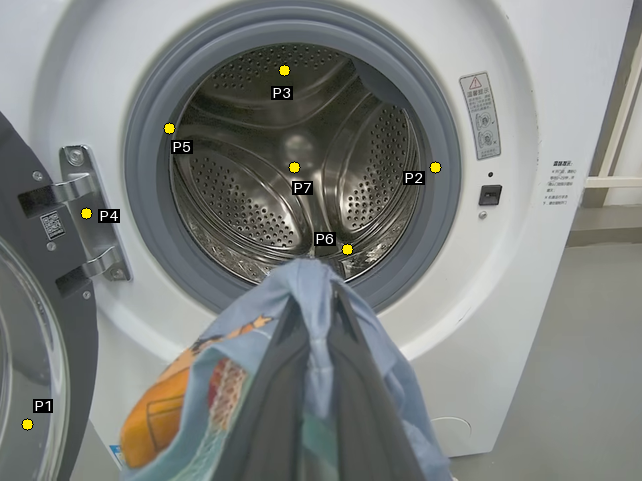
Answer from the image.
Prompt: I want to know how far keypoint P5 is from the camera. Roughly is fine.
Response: 30 centimeters

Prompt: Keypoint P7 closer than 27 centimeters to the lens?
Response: no

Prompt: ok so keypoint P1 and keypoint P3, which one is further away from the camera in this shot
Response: keypoint P3

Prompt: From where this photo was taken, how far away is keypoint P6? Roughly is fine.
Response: 74 centimeters

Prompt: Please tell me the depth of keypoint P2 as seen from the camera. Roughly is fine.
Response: 33 centimeters

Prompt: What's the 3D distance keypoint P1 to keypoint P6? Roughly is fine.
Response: 60 centimeters

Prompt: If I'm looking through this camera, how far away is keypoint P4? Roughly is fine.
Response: 31 centimeters

